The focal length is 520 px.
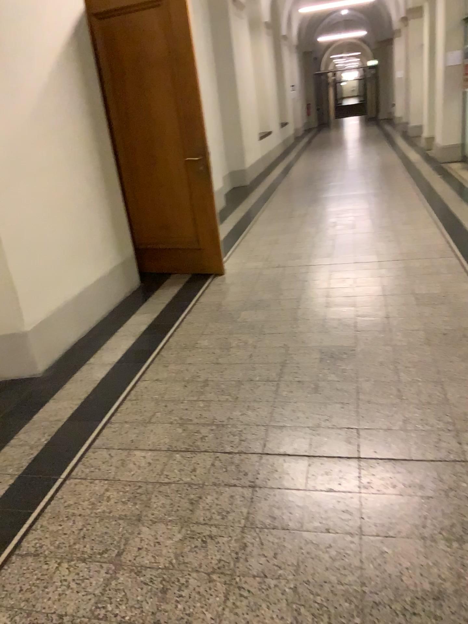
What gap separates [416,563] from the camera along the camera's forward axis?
1604mm

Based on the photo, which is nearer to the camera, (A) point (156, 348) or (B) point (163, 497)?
(B) point (163, 497)

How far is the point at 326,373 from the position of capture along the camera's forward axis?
9.09 feet

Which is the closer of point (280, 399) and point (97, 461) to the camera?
point (97, 461)

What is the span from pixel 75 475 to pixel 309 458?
3.25 ft

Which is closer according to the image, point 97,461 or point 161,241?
point 97,461

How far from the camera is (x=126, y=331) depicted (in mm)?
3635

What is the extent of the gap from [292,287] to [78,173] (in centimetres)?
181

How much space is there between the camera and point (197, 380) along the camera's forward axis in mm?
2857

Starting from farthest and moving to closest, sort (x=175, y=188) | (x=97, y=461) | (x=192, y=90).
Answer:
(x=175, y=188)
(x=192, y=90)
(x=97, y=461)

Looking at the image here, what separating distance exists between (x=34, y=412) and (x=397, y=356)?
1.98 metres

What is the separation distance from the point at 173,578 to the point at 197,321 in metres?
2.12

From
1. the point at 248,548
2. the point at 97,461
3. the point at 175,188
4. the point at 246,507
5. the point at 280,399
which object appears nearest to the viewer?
the point at 248,548

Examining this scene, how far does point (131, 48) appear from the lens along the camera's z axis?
4152 millimetres

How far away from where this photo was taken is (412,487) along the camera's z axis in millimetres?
1907

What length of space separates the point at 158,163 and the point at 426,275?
239cm

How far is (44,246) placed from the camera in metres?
3.28

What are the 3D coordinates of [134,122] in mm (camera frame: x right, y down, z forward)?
(-839, -1555, 4395)

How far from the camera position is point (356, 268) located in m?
4.29

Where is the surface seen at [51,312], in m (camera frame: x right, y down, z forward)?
(-1.17, 0.04, 3.35)

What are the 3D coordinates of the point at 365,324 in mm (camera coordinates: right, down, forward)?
(840, 120, 3277)

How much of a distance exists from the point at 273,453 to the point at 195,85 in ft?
10.3

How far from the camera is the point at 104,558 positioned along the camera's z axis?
177cm
